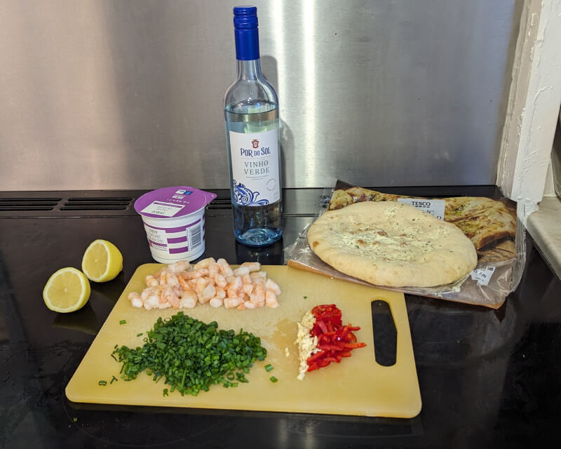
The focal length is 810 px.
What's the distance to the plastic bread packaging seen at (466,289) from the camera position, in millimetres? around 952 mm
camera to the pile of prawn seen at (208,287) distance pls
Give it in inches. around 37.2 in
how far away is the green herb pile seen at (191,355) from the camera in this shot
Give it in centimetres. around 85.1 cm
